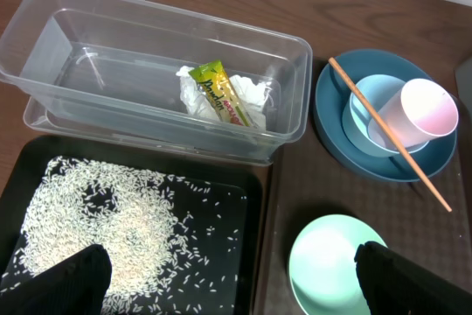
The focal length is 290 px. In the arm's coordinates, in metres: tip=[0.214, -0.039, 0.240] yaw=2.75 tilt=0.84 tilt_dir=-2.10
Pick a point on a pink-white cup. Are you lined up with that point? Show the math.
Pink-white cup: pixel (428, 109)
Going straight down, the gripper lands at: (196, 266)
Gap right in the picture ≈ 0.276 m
Gap up in the picture ≈ 0.184 m
Picture right, in the arm's axes = (cos(yaw), sin(yaw)) = (cos(2.75), sin(2.75)) = (-0.924, 0.382)
Picture up, in the arm's axes = (-sin(yaw), cos(yaw)) = (-0.382, -0.924)
Move = gap right × picture right + gap up × picture up = 0.276 × (-0.924, 0.382) + 0.184 × (-0.382, -0.924) = (-0.325, -0.065) m
New position = tip + move = (0.214, -0.039) + (-0.325, -0.065) = (-0.111, -0.104) m
Length of the move = √((-0.325)² + (-0.065)²) = 0.331 m
Lined up (within 0.02 m)? 0.331 ≥ 0.02, so no
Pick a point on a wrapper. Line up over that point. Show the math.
Wrapper: pixel (225, 94)
Going straight down, the gripper lands at: (196, 266)
Gap right in the picture ≈ 0.022 m
Gap up in the picture ≈ 0.197 m
Picture right, in the arm's axes = (cos(yaw), sin(yaw)) = (cos(2.75), sin(2.75)) = (-0.924, 0.382)
Picture up, in the arm's axes = (-sin(yaw), cos(yaw)) = (-0.382, -0.924)
Move = gap right × picture right + gap up × picture up = 0.022 × (-0.924, 0.382) + 0.197 × (-0.382, -0.924) = (-0.096, -0.174) m
New position = tip + move = (0.214, -0.039) + (-0.096, -0.174) = (0.118, -0.213) m
Length of the move = √((-0.096)² + (-0.174)²) = 0.199 m
Already lined up (within 0.02 m)? 0.199 ≥ 0.02, so no
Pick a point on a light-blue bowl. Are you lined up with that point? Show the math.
Light-blue bowl: pixel (373, 92)
Going straight down, the gripper lands at: (196, 266)
Gap right in the picture ≈ 0.228 m
Gap up in the picture ≈ 0.225 m
Picture right, in the arm's axes = (cos(yaw), sin(yaw)) = (cos(2.75), sin(2.75)) = (-0.924, 0.382)
Picture up, in the arm's axes = (-sin(yaw), cos(yaw)) = (-0.382, -0.924)
Move = gap right × picture right + gap up × picture up = 0.228 × (-0.924, 0.382) + 0.225 × (-0.382, -0.924) = (-0.297, -0.121) m
New position = tip + move = (0.214, -0.039) + (-0.297, -0.121) = (-0.083, -0.160) m
Length of the move = √((-0.297)² + (-0.121)²) = 0.321 m
Lined up (within 0.02 m)? 0.321 ≥ 0.02, so no
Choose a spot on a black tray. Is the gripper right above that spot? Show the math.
Black tray: pixel (260, 236)
Going straight down, the gripper lands at: (196, 266)
Gap right in the picture ≈ 0.073 m
Gap up in the picture ≈ 0.033 m
Picture right, in the arm's axes = (cos(yaw), sin(yaw)) = (cos(2.75), sin(2.75)) = (-0.924, 0.382)
Picture up, in the arm's axes = (-sin(yaw), cos(yaw)) = (-0.382, -0.924)
Move = gap right × picture right + gap up × picture up = 0.073 × (-0.924, 0.382) + 0.033 × (-0.382, -0.924) = (-0.080, -0.003) m
New position = tip + move = (0.214, -0.039) + (-0.080, -0.003) = (0.134, -0.042) m
Length of the move = √((-0.080)² + (-0.003)²) = 0.080 m
Lined up (within 0.02 m)? 0.080 ≥ 0.02, so no
